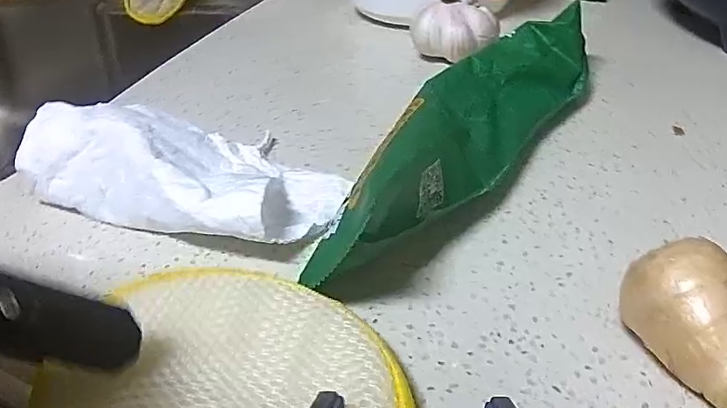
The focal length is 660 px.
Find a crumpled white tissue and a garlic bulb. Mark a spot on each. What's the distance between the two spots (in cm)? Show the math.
Crumpled white tissue: at (156, 173), depth ≈ 23.8 cm
Garlic bulb: at (454, 29), depth ≈ 35.1 cm
Gap in the image plane ≈ 15.5 cm
Depth gap = 35.1 - 23.8 = 11.3 cm
Distance = √(gap in the image plane² + depth gap²) = √(15.5² + 11.3²) = 19.2 cm
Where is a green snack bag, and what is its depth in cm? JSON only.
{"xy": [470, 137], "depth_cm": 24.8}
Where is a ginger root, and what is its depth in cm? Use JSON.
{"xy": [697, 320], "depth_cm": 17.6}
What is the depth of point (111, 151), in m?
0.250
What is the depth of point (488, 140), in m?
0.260
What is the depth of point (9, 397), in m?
0.192
